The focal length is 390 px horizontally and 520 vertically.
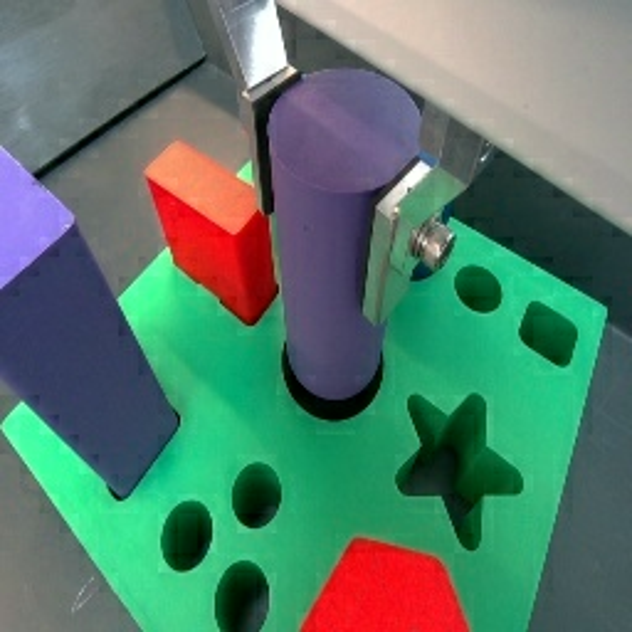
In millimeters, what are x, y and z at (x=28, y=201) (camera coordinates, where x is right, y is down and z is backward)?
(-81, -25, -110)

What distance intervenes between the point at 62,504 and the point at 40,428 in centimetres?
3.5

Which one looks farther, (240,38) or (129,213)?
(129,213)

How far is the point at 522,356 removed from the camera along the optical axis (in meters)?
0.199

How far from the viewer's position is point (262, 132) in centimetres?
13.8

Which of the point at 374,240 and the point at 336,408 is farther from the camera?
the point at 336,408

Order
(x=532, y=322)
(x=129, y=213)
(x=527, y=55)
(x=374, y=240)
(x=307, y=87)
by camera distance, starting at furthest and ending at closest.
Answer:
(x=129, y=213)
(x=532, y=322)
(x=307, y=87)
(x=374, y=240)
(x=527, y=55)

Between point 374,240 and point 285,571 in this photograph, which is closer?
point 374,240

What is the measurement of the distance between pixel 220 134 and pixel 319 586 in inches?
12.51

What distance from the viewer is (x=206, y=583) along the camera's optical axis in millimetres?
155

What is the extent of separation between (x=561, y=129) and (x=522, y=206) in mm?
233

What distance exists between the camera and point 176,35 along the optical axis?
1.353 feet

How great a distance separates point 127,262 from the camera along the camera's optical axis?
30.1cm

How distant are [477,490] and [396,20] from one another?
0.605 ft

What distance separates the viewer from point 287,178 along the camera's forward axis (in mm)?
119

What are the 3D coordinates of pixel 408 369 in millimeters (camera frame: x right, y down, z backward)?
(51, 20, -197)

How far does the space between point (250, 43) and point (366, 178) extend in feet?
0.178

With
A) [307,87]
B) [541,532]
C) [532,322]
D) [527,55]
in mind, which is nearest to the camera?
[527,55]

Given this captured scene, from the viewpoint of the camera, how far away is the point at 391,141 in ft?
0.400

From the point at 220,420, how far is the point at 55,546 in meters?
0.115

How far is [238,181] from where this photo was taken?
18.7 centimetres

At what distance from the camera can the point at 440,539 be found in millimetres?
161

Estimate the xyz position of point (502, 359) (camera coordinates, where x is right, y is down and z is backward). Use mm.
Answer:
(100, 17, -199)
